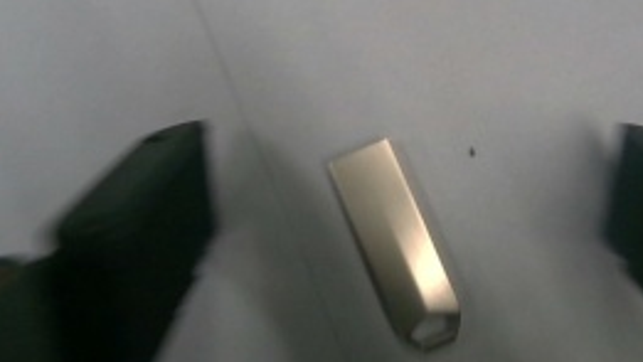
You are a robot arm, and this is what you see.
### What length does the stick at (397, 240) have?
Approx. 39 mm.

### Please work out how wide the stick at (397, 240) is.
Approx. 13 mm.

### Tell me the distance from the camera to the stick at (397, 240).
Approx. 100 mm.

